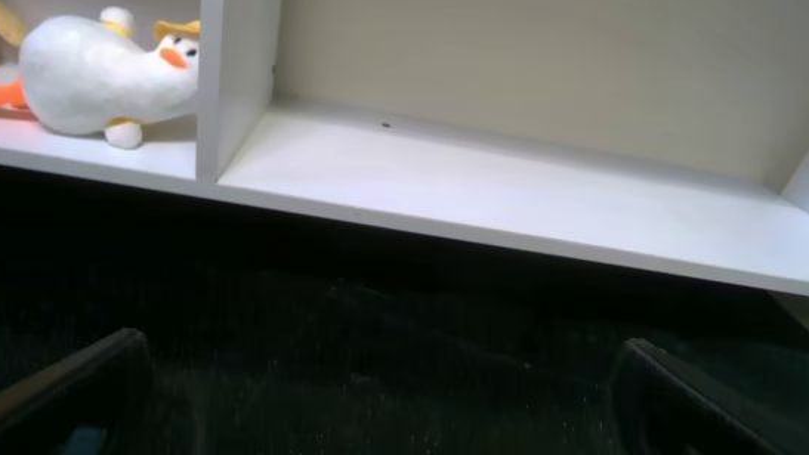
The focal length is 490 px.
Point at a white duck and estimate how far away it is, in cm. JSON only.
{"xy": [102, 71], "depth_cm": 29.6}
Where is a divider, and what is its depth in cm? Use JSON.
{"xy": [235, 56], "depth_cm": 30.4}
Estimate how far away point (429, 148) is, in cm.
42.6
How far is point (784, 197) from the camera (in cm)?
50.6
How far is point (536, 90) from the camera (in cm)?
47.5
